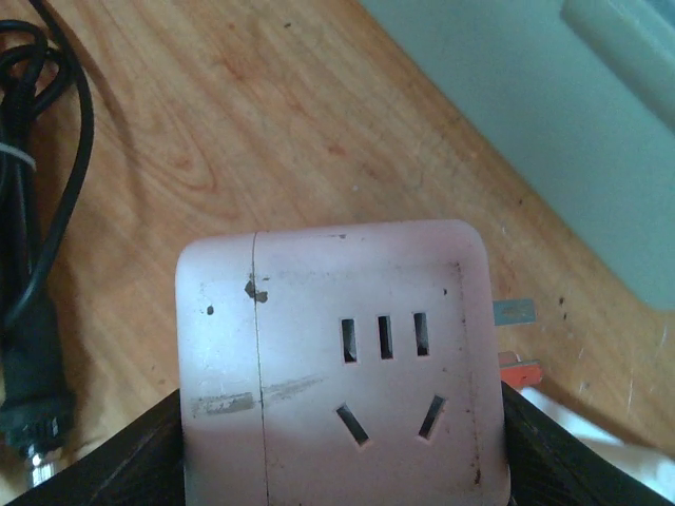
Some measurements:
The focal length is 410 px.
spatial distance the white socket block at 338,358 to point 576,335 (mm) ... 198
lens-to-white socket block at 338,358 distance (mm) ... 74
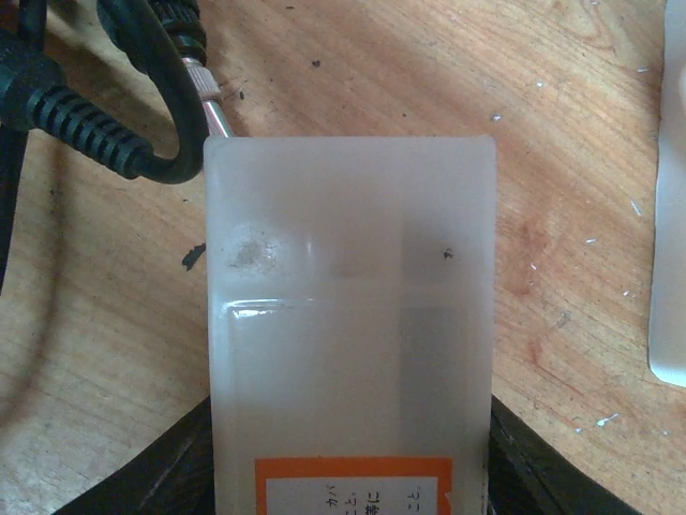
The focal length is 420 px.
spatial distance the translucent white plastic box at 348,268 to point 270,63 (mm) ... 85
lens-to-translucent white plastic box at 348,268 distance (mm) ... 68
